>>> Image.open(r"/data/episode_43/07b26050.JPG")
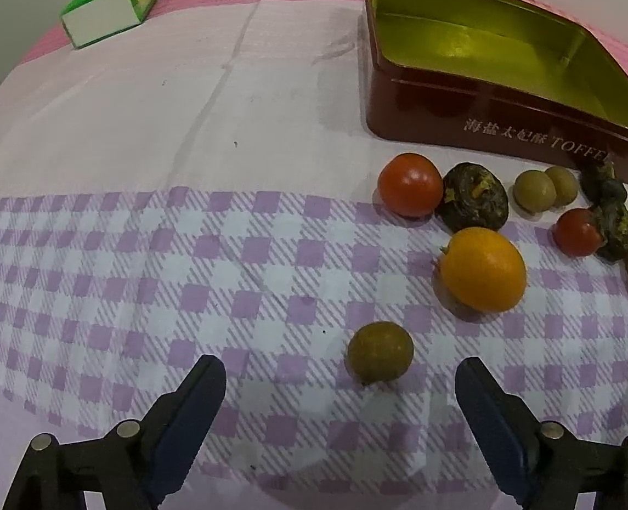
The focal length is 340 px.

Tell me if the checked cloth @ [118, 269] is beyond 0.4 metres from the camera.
No.
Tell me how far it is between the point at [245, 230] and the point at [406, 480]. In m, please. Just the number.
0.139
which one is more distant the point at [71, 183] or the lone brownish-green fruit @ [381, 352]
point at [71, 183]
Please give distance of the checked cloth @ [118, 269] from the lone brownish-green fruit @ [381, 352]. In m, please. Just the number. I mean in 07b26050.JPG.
0.140
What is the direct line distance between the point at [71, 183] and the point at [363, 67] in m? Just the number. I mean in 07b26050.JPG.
0.224
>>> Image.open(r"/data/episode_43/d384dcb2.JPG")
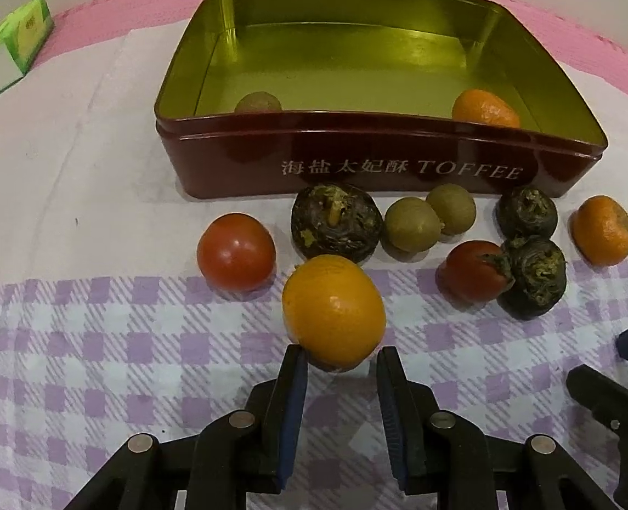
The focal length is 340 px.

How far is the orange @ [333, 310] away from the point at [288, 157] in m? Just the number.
0.068
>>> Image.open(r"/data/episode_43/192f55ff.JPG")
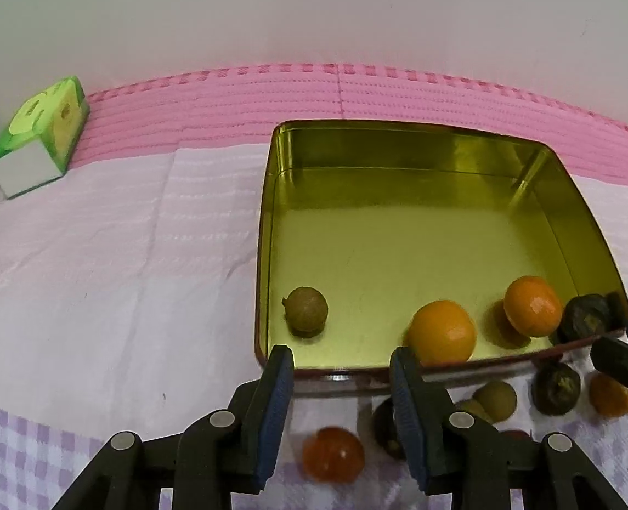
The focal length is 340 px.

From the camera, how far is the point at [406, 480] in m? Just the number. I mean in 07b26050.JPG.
0.117
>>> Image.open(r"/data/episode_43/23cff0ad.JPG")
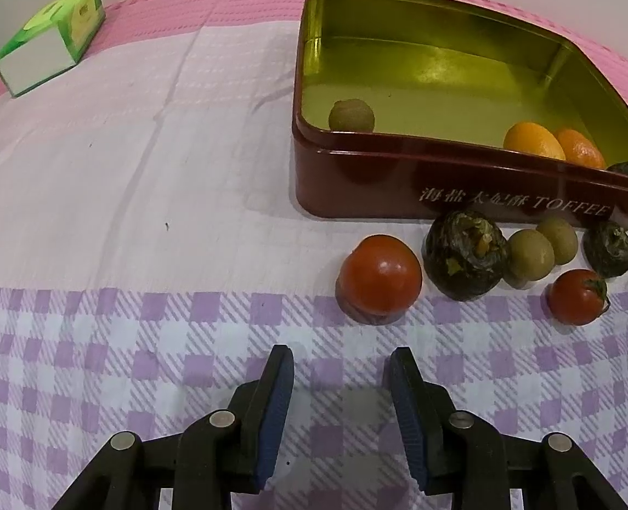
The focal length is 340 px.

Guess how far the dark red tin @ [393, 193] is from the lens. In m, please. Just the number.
0.140
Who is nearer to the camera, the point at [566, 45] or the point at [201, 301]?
point at [201, 301]
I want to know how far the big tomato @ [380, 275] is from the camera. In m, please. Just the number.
0.118
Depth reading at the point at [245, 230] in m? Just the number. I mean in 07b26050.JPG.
0.166
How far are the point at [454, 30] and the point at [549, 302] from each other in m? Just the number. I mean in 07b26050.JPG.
0.261
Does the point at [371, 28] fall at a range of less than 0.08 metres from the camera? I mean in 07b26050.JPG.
No.
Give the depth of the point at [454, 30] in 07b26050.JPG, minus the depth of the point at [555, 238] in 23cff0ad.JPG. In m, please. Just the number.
0.114
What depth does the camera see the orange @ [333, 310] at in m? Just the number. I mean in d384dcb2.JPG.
0.108
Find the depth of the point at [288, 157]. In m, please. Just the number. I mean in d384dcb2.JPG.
0.137
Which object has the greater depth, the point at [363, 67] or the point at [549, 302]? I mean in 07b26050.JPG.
point at [363, 67]
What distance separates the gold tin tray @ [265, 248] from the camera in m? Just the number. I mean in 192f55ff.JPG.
0.188
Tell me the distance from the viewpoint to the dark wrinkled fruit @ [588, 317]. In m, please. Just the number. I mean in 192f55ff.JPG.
0.170
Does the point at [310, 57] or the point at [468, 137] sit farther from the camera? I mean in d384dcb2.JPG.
point at [310, 57]
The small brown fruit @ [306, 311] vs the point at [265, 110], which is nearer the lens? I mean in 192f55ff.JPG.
small brown fruit @ [306, 311]
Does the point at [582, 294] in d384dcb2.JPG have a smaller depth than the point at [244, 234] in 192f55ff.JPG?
Yes.
